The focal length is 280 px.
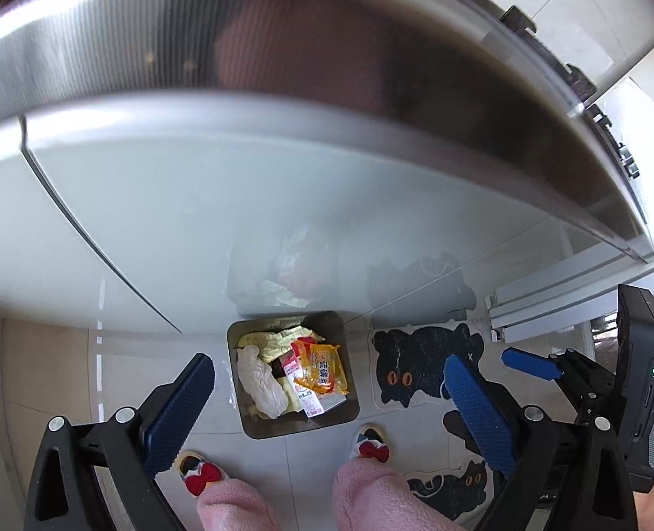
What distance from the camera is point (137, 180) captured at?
11.7 centimetres

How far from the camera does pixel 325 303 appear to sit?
425mm

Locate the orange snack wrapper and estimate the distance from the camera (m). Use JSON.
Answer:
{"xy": [324, 370], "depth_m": 0.438}

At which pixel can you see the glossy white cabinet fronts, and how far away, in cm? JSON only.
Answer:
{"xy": [192, 208], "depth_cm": 15.2}

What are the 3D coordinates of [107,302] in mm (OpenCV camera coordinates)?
(-332, 52, 331)

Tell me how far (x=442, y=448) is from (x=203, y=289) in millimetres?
996

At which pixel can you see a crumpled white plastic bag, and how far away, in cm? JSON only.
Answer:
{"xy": [262, 384], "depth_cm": 45.3}

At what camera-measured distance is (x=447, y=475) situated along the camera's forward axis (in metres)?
0.776

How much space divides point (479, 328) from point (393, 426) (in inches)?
22.52

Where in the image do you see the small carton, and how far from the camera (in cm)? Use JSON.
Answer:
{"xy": [305, 393], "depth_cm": 45.8}

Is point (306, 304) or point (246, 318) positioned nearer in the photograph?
point (306, 304)

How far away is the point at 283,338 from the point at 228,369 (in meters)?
0.321

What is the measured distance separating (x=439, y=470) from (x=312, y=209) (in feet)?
3.544

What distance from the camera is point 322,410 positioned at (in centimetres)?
43.8

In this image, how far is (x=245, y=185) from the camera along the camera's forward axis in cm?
13.9

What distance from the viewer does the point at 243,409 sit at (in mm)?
391

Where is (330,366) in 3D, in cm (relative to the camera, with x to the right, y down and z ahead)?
(0.5, 16.5, 44.5)

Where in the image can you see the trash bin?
(257, 421)

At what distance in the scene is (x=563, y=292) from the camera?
75.1 cm

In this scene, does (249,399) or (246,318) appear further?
(246,318)

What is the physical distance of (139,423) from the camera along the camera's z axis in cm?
6.2

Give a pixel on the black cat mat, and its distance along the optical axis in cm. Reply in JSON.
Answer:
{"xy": [423, 365], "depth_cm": 91.8}

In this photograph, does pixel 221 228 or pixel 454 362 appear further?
pixel 221 228
